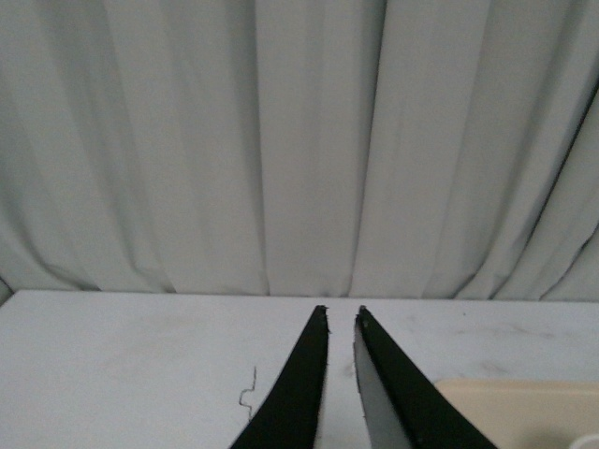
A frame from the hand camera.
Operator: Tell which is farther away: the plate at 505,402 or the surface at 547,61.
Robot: plate at 505,402
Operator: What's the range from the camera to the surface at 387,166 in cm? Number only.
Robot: 40.7
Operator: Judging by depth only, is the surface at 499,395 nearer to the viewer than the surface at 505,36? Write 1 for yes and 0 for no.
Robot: 0
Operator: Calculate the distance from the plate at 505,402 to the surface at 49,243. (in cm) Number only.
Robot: 60.9
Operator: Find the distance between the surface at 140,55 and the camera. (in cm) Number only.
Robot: 35.2
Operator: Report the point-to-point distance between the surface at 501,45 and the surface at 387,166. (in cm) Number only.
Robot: 15.3
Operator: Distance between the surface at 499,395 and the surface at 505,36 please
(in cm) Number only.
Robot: 37.8
